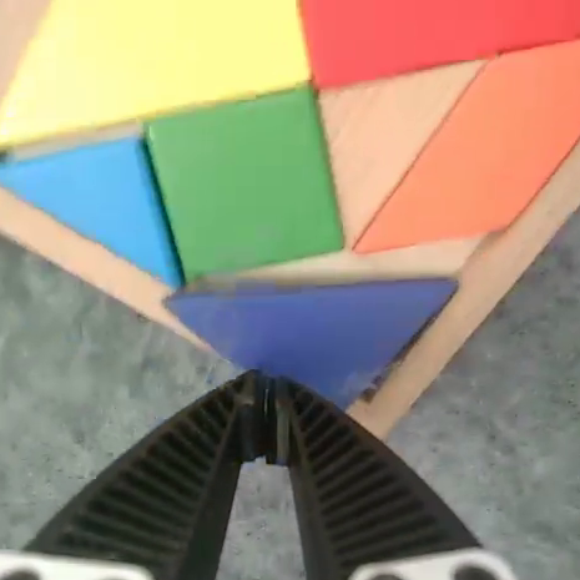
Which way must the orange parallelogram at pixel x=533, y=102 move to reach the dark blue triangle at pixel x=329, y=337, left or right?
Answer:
left
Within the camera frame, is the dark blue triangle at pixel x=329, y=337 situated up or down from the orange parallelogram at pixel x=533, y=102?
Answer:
down
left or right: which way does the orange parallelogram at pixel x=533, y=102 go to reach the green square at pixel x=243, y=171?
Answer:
left
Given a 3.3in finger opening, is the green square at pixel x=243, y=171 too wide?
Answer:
No.
